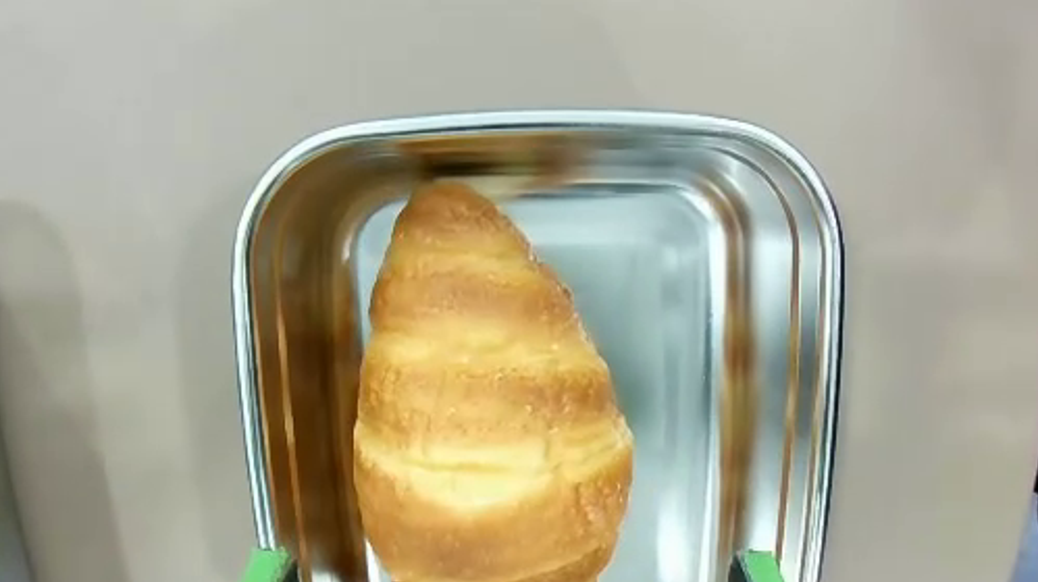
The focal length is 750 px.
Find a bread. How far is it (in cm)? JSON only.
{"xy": [491, 431], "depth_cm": 16.1}
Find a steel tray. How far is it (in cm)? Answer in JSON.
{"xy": [689, 233], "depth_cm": 19.6}
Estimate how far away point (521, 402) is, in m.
0.162
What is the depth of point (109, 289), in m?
0.205
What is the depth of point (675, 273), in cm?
20.0
